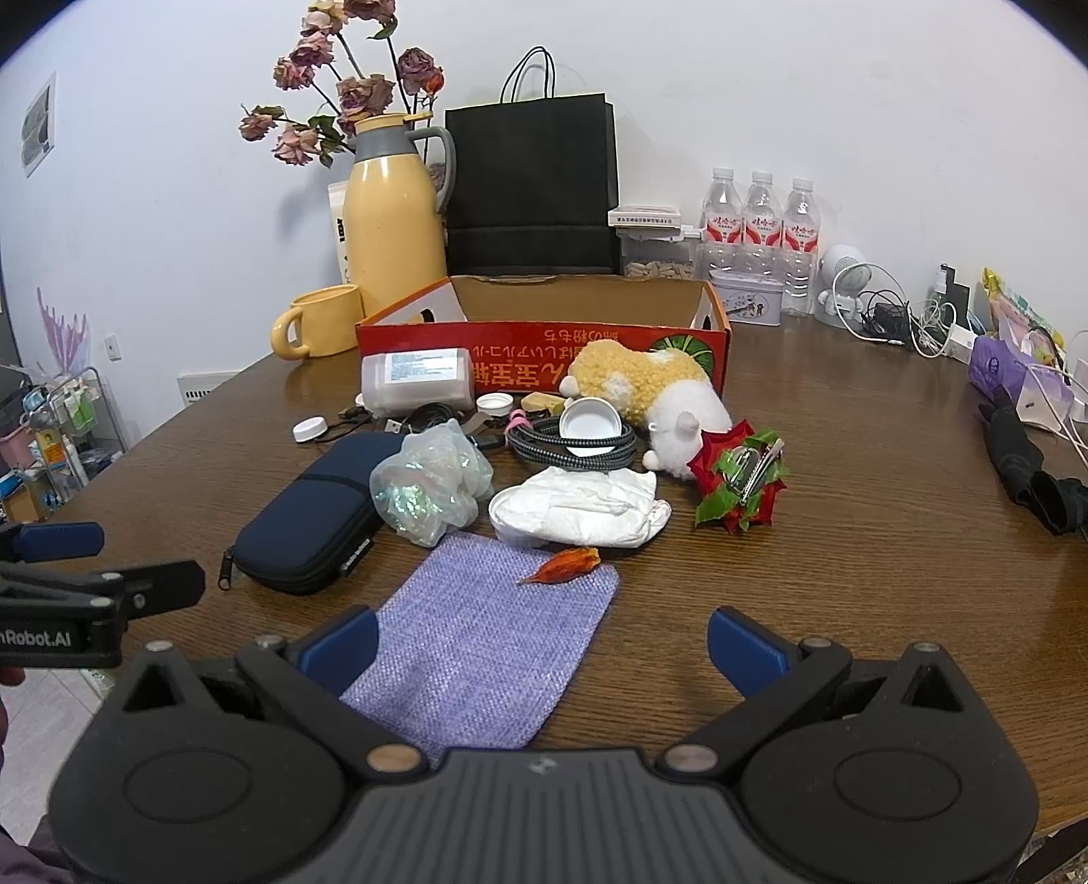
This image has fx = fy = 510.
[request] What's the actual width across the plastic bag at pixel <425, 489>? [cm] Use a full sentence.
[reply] The real-world width of the plastic bag at pixel <425, 489> is close to 6.3 cm.
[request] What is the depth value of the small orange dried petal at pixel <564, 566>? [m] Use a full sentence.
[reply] Relative to the camera, the small orange dried petal at pixel <564, 566> sits at a depth of 0.238 m.
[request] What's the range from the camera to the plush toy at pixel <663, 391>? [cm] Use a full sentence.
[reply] The plush toy at pixel <663, 391> appears at a camera distance of 33.2 cm.
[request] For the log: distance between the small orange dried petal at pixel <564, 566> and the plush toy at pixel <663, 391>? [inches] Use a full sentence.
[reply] The real-world distance between the small orange dried petal at pixel <564, 566> and the plush toy at pixel <663, 391> is approximately 6.1 in.
